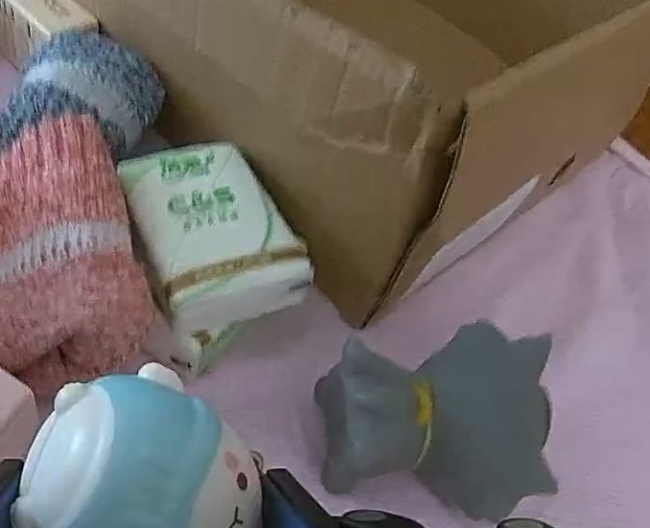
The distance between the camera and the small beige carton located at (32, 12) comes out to 28.3 cm.
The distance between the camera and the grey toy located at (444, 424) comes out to 20.1 cm.
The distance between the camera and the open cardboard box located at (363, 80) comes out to 19.4 cm.
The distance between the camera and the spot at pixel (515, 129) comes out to 21.3 cm.
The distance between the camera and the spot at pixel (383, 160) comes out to 20.6 cm.
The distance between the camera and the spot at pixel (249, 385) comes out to 23.5 cm.
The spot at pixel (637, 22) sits 25.3 cm from the camera.
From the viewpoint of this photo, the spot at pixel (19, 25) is 29.3 cm away.
